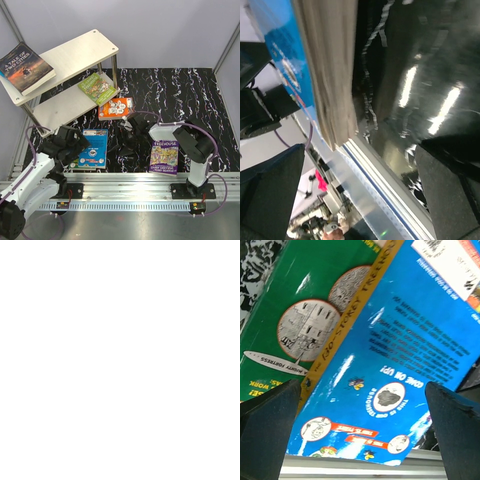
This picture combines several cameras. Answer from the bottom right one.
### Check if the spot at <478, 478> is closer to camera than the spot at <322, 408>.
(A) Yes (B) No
(A) Yes

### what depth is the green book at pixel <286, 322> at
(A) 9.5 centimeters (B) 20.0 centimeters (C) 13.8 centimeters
(C) 13.8 centimeters

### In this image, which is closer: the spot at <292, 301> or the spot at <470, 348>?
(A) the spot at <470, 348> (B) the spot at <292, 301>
(B) the spot at <292, 301>

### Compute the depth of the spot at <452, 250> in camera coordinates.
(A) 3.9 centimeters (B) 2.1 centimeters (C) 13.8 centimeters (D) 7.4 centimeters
(C) 13.8 centimeters

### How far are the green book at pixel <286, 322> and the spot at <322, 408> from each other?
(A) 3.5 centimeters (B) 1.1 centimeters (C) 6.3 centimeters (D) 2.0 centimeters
(C) 6.3 centimeters

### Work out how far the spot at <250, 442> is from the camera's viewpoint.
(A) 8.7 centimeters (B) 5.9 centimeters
(A) 8.7 centimeters

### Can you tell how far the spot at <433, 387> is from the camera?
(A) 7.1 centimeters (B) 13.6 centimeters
(B) 13.6 centimeters

